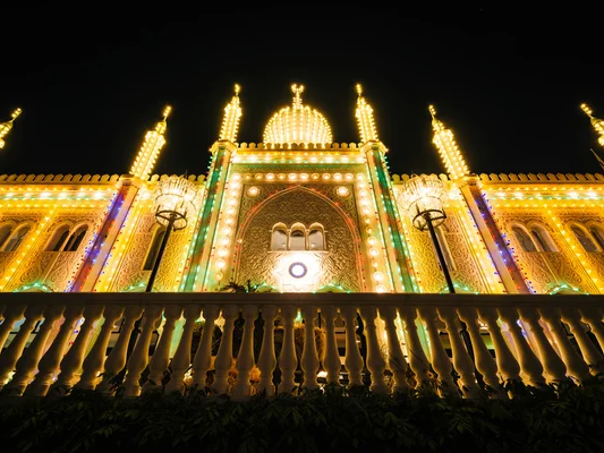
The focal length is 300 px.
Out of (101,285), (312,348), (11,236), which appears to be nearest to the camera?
(312,348)

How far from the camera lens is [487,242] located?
10.1 metres

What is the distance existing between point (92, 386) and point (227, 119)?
12262 millimetres

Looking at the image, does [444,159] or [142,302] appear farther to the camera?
[444,159]

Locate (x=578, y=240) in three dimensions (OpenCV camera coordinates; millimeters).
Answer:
(10349, 527, 11333)

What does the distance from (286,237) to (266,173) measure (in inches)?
118

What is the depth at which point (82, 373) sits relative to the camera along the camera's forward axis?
3127 millimetres

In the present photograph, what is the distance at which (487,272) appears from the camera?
9.79 metres

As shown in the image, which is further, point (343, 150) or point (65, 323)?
point (343, 150)

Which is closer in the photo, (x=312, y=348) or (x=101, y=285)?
(x=312, y=348)

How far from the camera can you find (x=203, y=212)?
32.9 feet

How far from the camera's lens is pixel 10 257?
421 inches

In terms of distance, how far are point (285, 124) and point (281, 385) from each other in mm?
16854

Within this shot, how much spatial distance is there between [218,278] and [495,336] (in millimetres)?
7278

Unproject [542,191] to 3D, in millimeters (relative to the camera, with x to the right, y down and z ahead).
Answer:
(9920, -1431, 12505)

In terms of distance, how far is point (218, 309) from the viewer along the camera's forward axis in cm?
348

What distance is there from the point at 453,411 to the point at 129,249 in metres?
11.2

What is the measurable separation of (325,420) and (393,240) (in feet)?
24.9

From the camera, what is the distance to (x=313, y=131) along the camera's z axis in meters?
17.6

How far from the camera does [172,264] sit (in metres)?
10.4

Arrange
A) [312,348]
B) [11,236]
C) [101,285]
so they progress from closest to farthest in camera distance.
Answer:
[312,348] < [101,285] < [11,236]

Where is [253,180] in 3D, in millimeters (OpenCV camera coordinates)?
(-1879, -1772, 11690)

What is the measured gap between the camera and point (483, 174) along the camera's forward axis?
42.2 ft
